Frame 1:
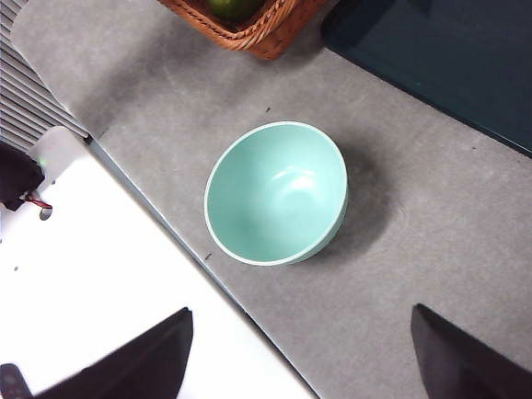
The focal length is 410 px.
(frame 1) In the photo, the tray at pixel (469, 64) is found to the right of the gripper.
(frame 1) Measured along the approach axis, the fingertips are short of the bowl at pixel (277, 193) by 25.7 centimeters.
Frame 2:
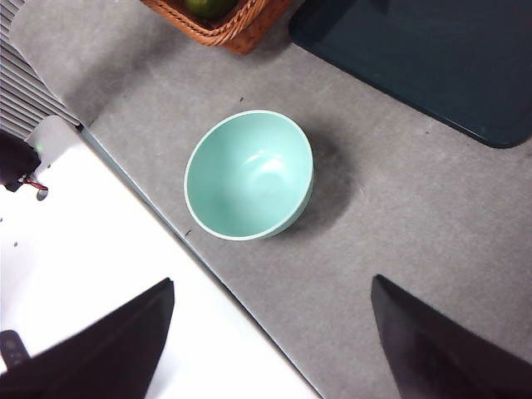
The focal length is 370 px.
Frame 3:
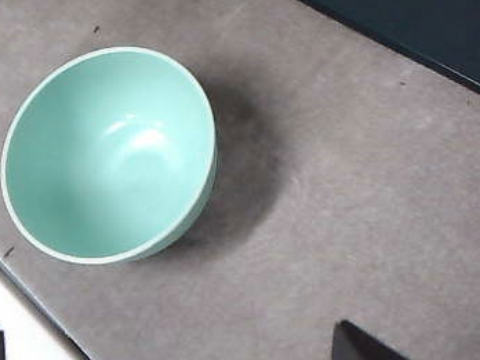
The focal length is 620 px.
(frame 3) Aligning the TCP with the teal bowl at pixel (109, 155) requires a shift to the left.
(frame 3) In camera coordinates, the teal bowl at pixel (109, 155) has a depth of 37.8 centimeters.
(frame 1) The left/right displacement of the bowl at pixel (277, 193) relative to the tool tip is 2.3 centimeters left.
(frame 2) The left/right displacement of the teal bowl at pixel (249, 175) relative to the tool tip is 2.3 centimeters left.
